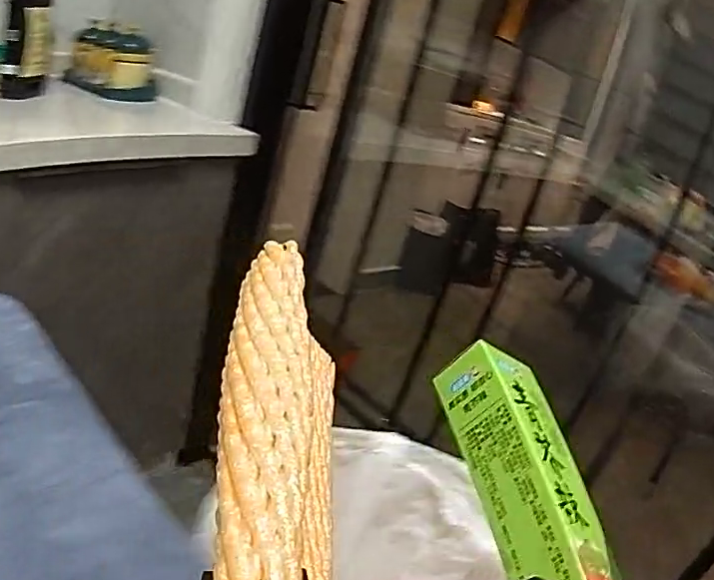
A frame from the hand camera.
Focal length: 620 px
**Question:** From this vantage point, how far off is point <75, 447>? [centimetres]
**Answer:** 36.8 cm

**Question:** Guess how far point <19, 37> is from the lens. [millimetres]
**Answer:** 894 mm

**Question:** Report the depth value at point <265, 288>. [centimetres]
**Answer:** 13.8 cm

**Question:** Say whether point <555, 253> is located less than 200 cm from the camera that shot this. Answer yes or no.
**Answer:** Yes

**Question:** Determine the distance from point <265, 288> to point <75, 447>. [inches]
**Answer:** 11.9 in

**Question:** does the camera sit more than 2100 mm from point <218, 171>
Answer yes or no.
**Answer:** No

